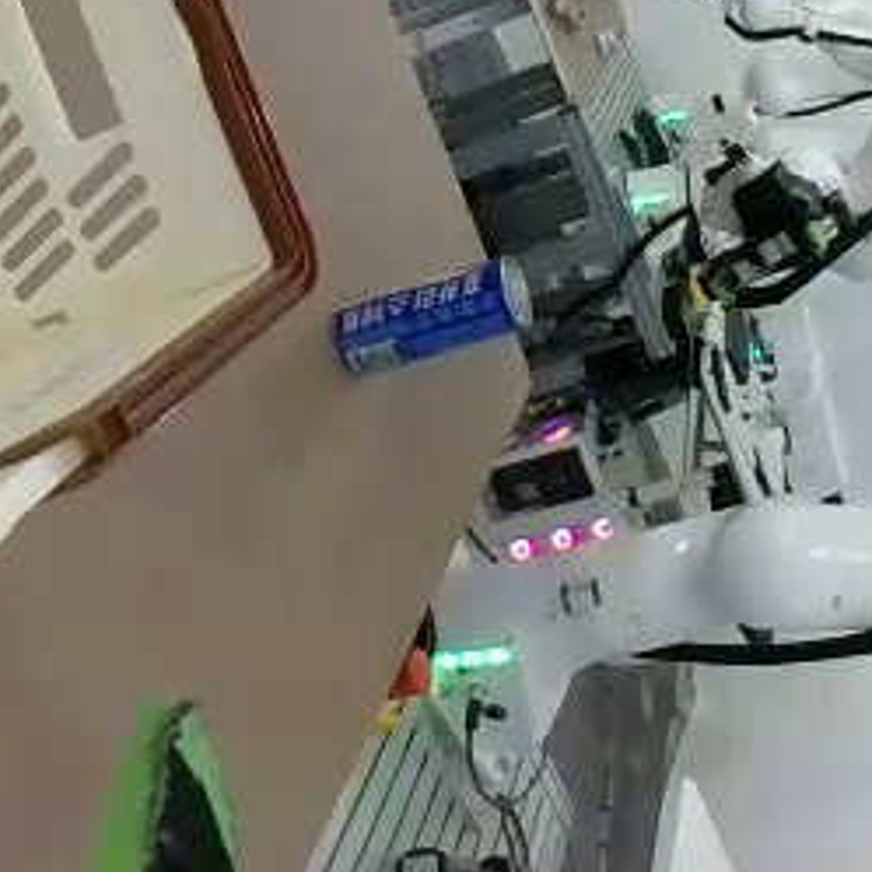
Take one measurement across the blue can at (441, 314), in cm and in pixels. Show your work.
True size ≈ 13.6 cm
Opposite edges: (337, 344), (526, 291)
Apparent size = √((526 - 337)² + (344 - 291)²) = 196 px
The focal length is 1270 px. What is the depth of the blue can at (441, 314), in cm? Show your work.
Distance = focal length × true size / apparent size = 1270 × 13.6 / 196 = 88.1 cm
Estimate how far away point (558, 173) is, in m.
2.780
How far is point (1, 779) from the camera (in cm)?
46.8
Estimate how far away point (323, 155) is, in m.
0.940
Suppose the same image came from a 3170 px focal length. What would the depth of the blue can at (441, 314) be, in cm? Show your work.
Distance = focal length × true size / apparent size = 3170 × 13.6 / 196 = 220.0 cm
